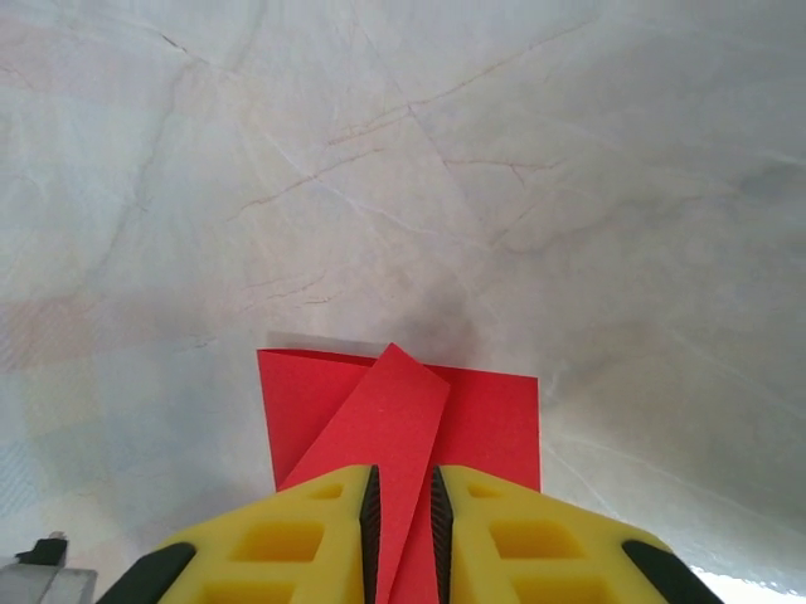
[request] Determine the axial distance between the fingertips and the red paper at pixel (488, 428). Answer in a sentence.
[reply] The forward distance from the fingertips along the approach axis to the red paper at pixel (488, 428) is 26 millimetres.
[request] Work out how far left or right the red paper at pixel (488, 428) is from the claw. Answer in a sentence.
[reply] The sideways correction needed to align the end effector with the red paper at pixel (488, 428) is 20 millimetres to the right.
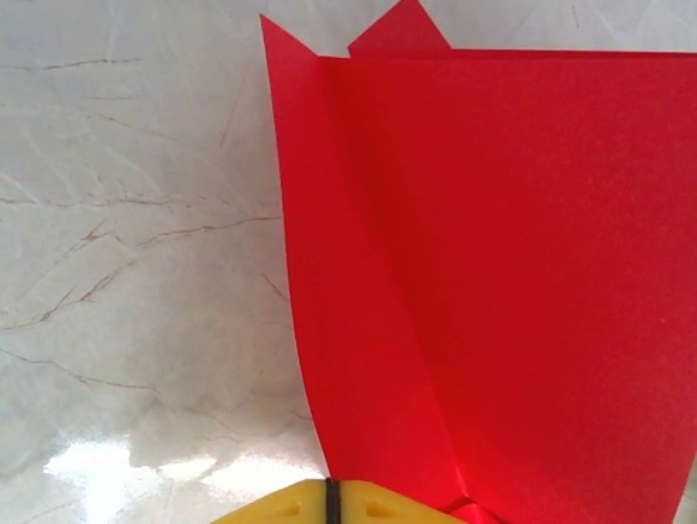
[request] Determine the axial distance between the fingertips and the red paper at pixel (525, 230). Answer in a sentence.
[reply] The forward distance from the fingertips along the approach axis to the red paper at pixel (525, 230) is 24 millimetres.
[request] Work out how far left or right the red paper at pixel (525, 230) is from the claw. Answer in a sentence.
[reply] The sideways correction needed to align the end effector with the red paper at pixel (525, 230) is 33 millimetres to the right.
